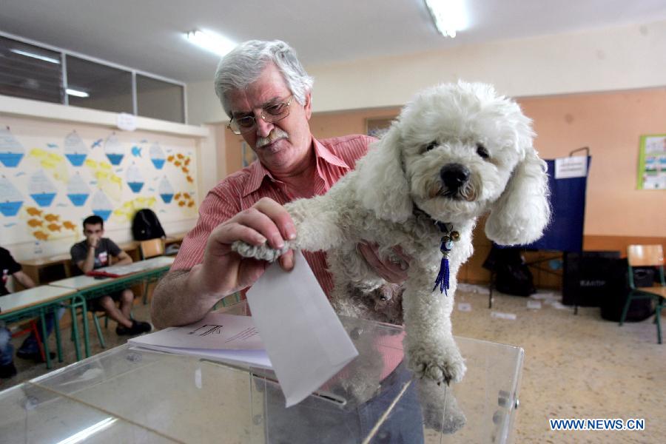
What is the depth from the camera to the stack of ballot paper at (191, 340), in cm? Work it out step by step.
Opposite edges: (127, 341), (272, 364)
Real size across the view ≈ 35.0 cm
Size in the image = √((272 - 127)² + (364 - 341)²) = 147 px
Focal length ≈ 370 px
Depth = focal length · real size / size in the image = 370 · 35.0 / 147 = 88.1 cm
